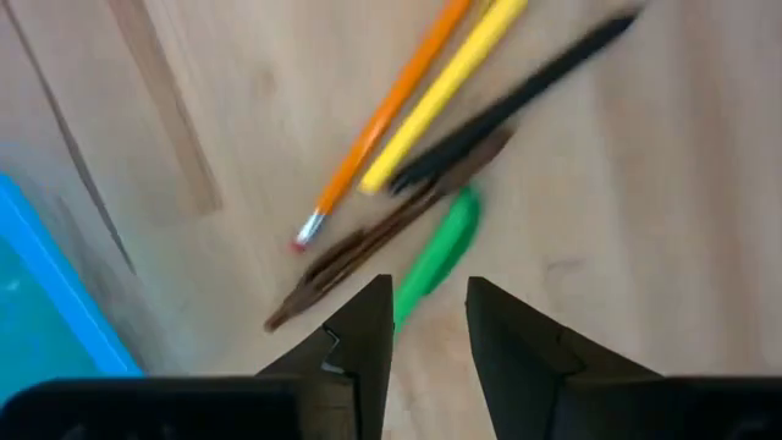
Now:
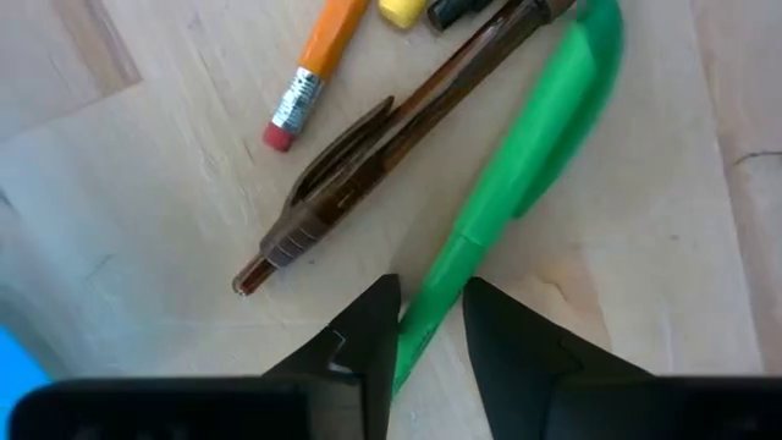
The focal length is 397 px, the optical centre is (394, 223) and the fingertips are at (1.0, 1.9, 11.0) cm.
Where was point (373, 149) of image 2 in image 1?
[350, 256]
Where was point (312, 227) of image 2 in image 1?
[314, 296]
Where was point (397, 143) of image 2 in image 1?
[362, 253]
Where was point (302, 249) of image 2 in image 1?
[306, 307]
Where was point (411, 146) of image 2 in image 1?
[370, 254]
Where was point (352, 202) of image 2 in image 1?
[336, 282]
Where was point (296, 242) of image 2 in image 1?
[304, 303]
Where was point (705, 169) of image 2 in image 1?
[532, 272]
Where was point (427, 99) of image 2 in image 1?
[382, 230]
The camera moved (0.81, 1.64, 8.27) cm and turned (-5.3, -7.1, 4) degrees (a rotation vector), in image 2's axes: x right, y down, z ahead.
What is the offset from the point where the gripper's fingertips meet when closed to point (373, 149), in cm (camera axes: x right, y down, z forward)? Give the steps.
In image 1: (350, 256)
Lens distortion: small
With the camera's turn undone = (350, 256) rotated by (5.3, 7.1, -4) degrees = (401, 220)
Disparity in y = 220 − 149 = 71 px
Pixels from centre = 220 − 223 = -3 px
Depth = (focal length × move down − pixels from centre × move ahead) / disparity = (397 × 1.64 − (-3) × 8.27) / 71 = (651.08 − (-24.81)) / 71 = 675.89 / 71 = 9.5 cm
Right of the camera = (x − centre x) × depth / focal length = (373 − 394) × 9.5 / 397 = -0.5 cm
Down from the camera = (y − centre y) × depth / focal length = (149 − 223) × 9.5 / 397 = -1.8 cm
From the fingertips = (right, down, depth) − fingertips = (-0.5, -1.8, 9.5) − (1.0, 1.9, 11.0) = (-1.5, -3.7, -1.5) cm
Is that point where the fingertips would close? no
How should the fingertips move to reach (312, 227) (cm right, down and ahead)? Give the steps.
In image 1: (314, 296)
Lens distortion: small
With the camera's turn undone = (314, 296) rotated by (5.3, 7.1, -4) degrees = (369, 261)
Disparity in x = 369 − 312 = 57 px
Pixels from centre = 369 − 394 = -25 px
Depth = (focal length × move right − pixels from centre × move ahead) / disparity = (397 × 0.81 − (-25) × 8.27) / 57 = (321.57 − (-206.75)) / 57 = 528.32 / 57 = 9.3 cm
Right of the camera = (x − centre x) × depth / focal length = (312 − 394) × 9.3 / 397 = -1.9 cm
Down from the camera = (y − centre y) × depth / focal length = (227 − 223) × 9.3 / 397 = 0.1 cm
From the fingertips = (right, down, depth) − fingertips = (-1.9, 0.1, 9.3) − (1.0, 1.9, 11.0) = (-2.9, -1.8, -1.7) cm
Is that point where the fingertips would close? no
